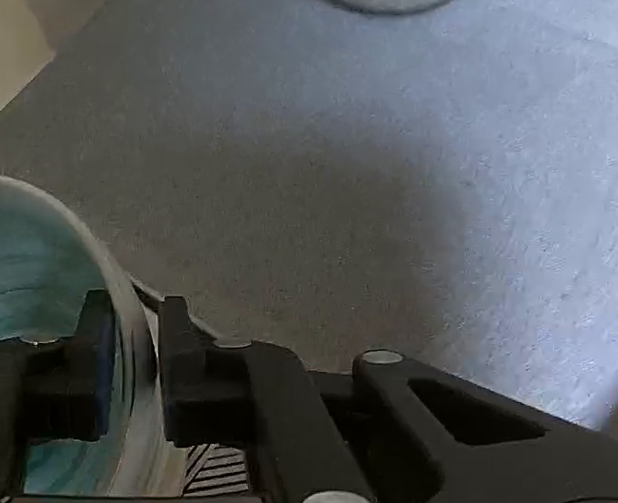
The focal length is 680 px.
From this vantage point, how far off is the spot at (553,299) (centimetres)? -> 23.0 cm
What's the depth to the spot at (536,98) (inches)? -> 10.4 in
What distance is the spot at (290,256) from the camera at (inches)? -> 9.6 in
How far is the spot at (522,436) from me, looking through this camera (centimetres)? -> 7.9 cm
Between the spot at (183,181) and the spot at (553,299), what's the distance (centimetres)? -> 14.8 cm
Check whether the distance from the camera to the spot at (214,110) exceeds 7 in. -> Yep
